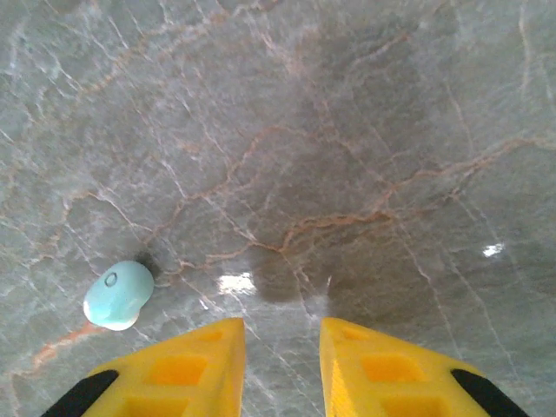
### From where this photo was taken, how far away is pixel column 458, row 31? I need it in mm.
68

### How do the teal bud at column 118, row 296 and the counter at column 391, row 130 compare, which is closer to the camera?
counter

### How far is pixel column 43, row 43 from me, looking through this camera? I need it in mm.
93

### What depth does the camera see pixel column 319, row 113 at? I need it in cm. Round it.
8

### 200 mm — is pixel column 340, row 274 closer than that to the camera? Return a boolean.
true

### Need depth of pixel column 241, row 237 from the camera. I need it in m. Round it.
0.10

